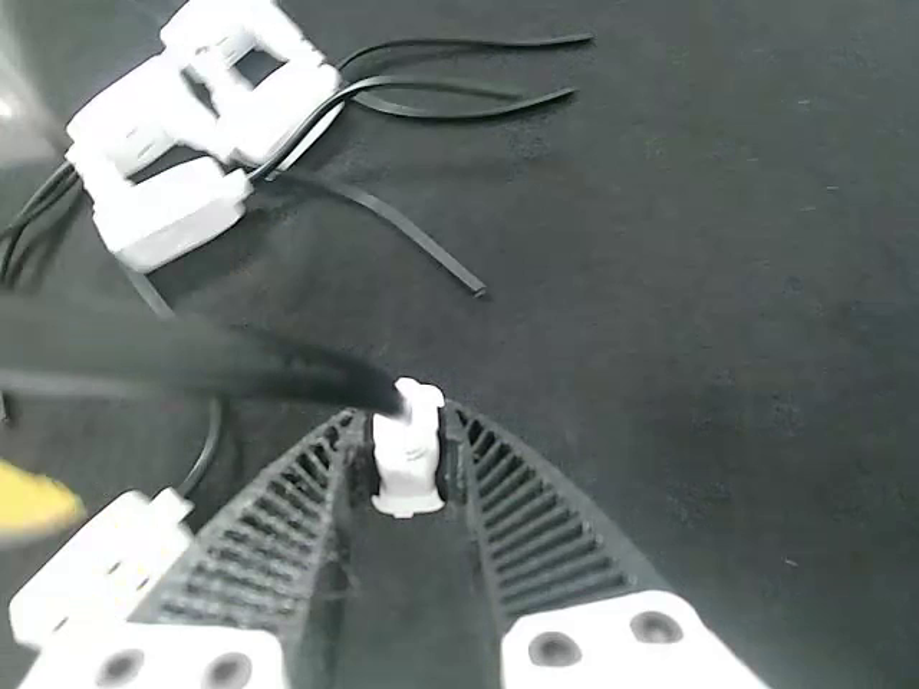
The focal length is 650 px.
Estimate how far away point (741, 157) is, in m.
0.279
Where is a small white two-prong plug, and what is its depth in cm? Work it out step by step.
Position in the image: (409, 450)
Endpoints: (374, 447), (440, 447)
Size in the image = 440 - 374 = 66 px
Physical size ~ 1.3 cm
Depth = focal length * physical size / size in the image = 650 * 1.3 / 66 = 12.8 cm
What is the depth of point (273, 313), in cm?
26.6
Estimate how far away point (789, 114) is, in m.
0.286
